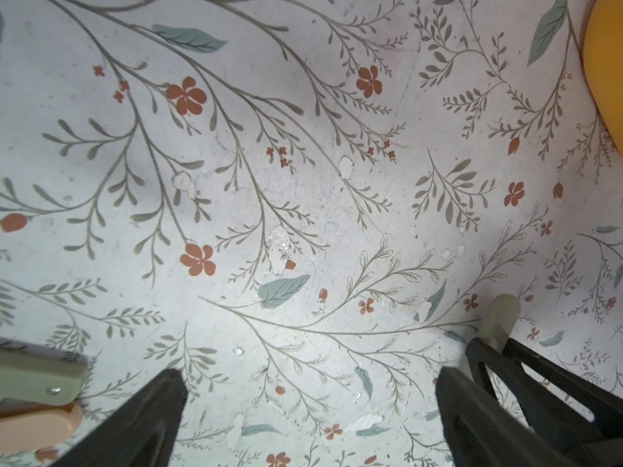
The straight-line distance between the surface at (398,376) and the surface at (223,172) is 183 millimeters.
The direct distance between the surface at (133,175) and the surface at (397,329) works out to 180 millimeters.
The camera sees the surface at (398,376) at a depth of 207 millimeters.
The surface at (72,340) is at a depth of 149 millimeters.
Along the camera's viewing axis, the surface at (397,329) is 193 millimeters out.
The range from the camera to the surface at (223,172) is 138 millimeters.
